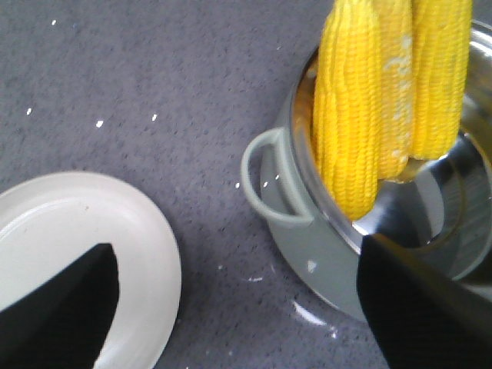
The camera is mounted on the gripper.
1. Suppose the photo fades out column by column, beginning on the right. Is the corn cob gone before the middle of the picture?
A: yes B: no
A: yes
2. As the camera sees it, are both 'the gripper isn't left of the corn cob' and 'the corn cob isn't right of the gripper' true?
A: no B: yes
A: no
